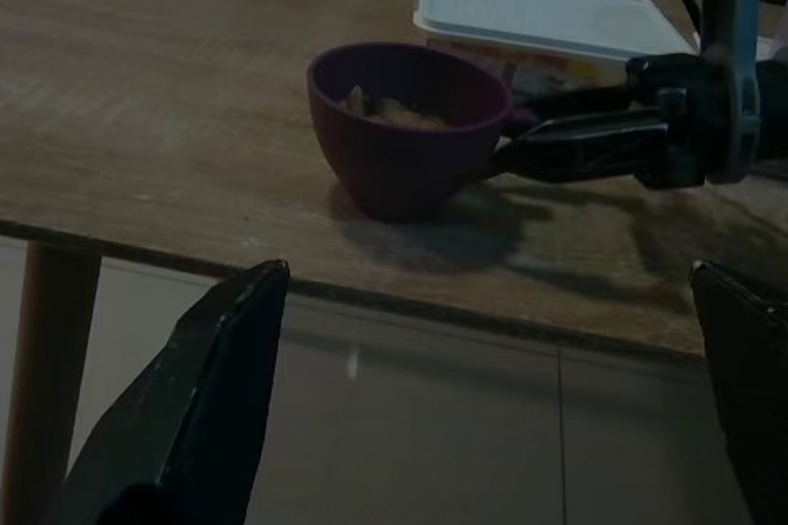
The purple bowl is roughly 8.2 cm across.
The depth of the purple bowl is 29.2 cm.
